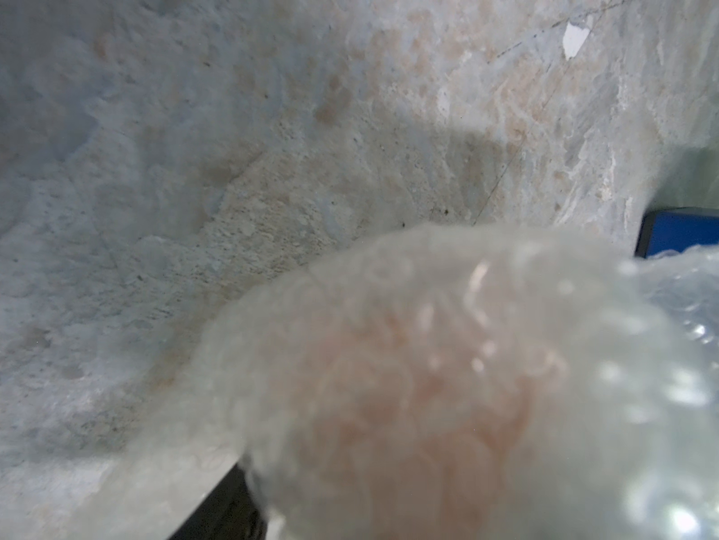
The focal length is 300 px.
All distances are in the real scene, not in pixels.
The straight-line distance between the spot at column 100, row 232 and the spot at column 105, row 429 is 0.065 meters.
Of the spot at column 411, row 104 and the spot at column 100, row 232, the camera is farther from the spot at column 411, row 104.
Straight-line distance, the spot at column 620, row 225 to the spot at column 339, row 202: 0.211 meters.
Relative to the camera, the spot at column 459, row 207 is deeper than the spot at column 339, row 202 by 0.023 meters.
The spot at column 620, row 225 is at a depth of 0.205 meters.
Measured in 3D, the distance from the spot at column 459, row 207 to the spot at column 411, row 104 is 0.051 meters.
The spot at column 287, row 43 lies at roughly 0.105 meters from the camera.
